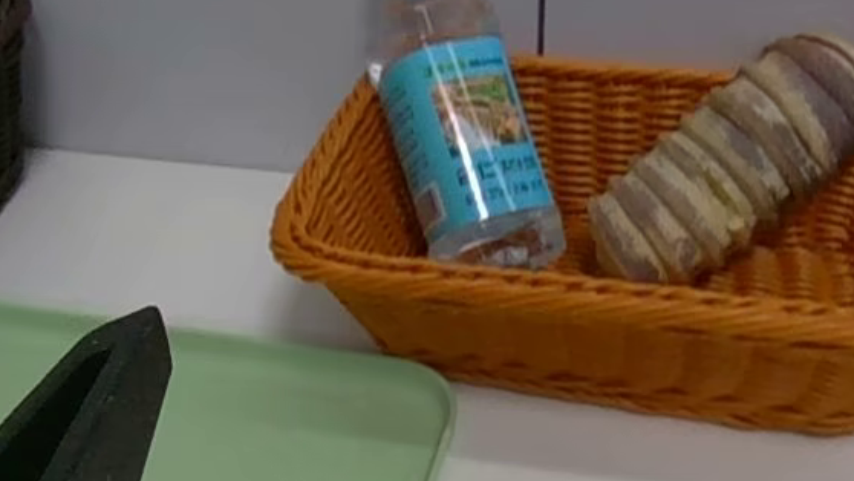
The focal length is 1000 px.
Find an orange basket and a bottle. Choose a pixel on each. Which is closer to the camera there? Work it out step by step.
Orange basket: pixel (779, 346), depth: about 37.0 cm
Bottle: pixel (440, 66), depth: about 44.9 cm
Comparison: 37.0 < 44.9
Answer: orange basket
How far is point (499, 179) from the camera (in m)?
0.45
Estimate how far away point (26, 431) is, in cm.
10.0
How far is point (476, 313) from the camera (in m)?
0.38
